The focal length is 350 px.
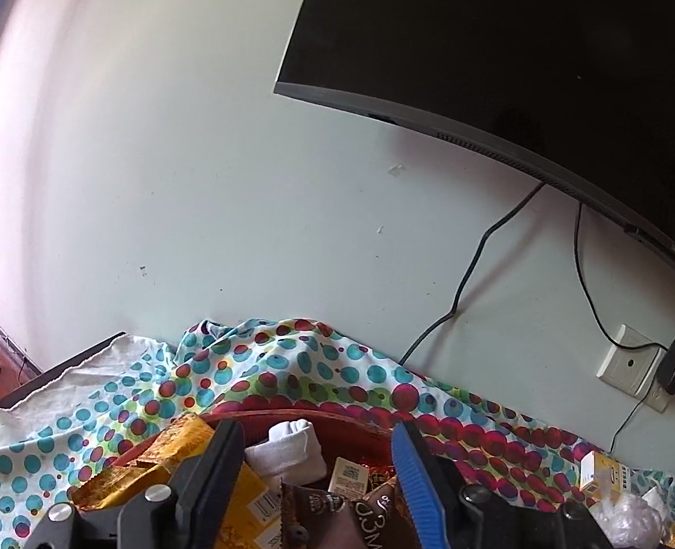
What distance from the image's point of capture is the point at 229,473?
0.290ft

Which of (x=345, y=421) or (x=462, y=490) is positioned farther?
(x=345, y=421)

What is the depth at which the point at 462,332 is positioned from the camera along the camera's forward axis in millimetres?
429

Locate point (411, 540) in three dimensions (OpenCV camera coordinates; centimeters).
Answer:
(5.3, 17.3, 17.8)

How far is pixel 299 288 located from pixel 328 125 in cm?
22.6

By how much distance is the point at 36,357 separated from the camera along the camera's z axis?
78.2 cm

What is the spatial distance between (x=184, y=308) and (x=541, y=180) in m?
0.553

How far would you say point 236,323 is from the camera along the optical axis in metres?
0.521

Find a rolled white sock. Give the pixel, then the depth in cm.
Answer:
(292, 451), 22.4 cm

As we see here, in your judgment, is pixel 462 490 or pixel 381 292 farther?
pixel 381 292

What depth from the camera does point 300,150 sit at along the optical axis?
0.444 m

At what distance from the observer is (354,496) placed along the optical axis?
8.29 inches

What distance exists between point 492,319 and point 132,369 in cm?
56.2

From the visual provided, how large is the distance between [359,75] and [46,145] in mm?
789

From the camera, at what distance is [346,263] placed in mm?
456

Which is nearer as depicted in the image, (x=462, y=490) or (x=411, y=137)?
(x=462, y=490)

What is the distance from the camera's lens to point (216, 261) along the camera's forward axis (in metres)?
0.510

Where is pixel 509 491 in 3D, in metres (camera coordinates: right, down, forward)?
(0.192, 0.223, 0.289)
